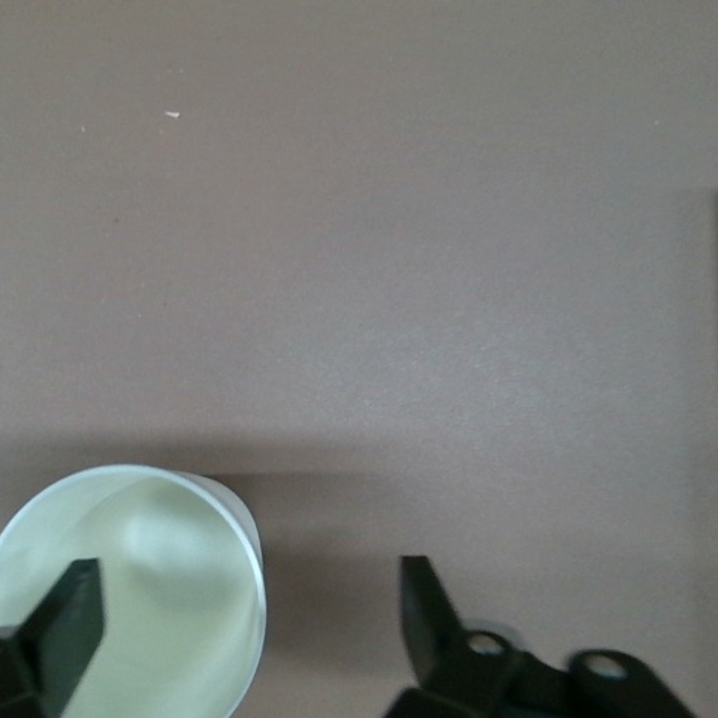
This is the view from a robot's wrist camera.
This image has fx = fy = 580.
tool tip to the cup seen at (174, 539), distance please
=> Roughly 6.7 cm.
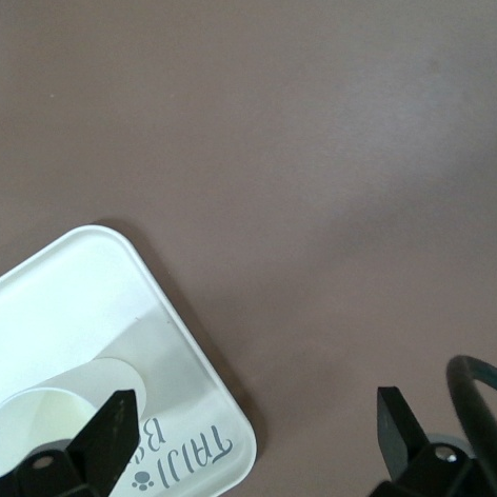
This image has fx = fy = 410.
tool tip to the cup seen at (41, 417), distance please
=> Roughly 23.1 cm.
